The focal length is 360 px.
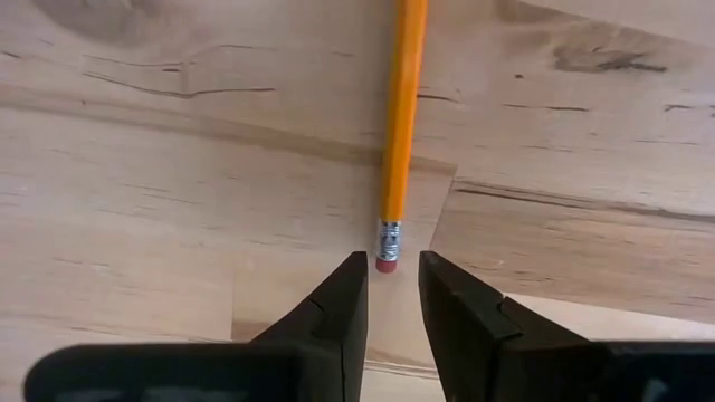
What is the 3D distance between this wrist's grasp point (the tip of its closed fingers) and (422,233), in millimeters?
14

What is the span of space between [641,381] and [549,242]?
0.298 feet

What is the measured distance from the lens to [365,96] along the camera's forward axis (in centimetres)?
9.7

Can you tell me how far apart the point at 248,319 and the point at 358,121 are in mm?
85

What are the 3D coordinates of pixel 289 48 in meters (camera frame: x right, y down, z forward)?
(-0.019, -0.039, 0.091)

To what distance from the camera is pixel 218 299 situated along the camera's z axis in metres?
0.129

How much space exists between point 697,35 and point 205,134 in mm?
132

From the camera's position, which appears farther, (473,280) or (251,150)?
(251,150)

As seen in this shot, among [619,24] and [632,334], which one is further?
[632,334]

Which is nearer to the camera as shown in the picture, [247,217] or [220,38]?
[220,38]

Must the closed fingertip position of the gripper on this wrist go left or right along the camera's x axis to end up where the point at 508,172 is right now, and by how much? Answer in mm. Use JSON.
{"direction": "right", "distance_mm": 33}

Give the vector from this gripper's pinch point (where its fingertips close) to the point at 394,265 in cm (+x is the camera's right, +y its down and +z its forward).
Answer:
(-0.1, 0.2, 1.0)

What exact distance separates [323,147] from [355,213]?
23mm

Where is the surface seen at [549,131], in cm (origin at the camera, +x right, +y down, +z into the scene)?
(5.2, -2.0, 10.2)

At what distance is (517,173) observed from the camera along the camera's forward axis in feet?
0.356

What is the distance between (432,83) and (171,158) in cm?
7.7

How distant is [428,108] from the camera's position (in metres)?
0.099

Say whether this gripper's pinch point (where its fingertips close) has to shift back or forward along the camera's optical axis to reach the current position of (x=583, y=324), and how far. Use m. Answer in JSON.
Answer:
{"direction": "forward", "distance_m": 0.029}

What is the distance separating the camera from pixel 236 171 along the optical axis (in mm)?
107

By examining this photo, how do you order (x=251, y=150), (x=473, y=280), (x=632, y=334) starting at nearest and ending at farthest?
(x=473, y=280)
(x=251, y=150)
(x=632, y=334)

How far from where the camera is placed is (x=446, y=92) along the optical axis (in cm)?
9.7

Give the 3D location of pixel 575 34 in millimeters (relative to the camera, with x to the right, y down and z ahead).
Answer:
(54, -43, 91)

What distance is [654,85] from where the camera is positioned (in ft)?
0.318

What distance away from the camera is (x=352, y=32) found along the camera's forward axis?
9.0 centimetres

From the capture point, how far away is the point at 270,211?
0.370ft

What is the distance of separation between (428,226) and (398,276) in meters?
0.022

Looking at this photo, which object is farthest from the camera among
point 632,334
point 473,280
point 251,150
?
point 632,334
